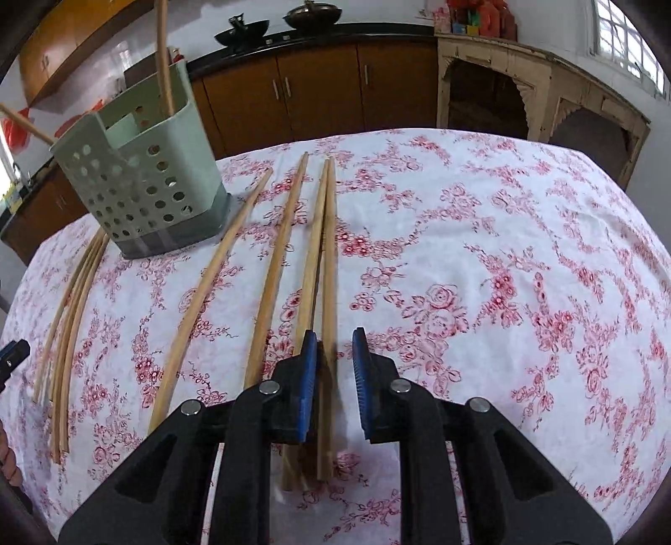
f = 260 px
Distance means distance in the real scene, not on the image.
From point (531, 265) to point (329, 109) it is 50.5 in.
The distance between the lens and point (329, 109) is 44.1 in.
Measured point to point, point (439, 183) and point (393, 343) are 6.3 in apart.
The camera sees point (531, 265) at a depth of 5.8 in.
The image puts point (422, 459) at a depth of 1.9 in.
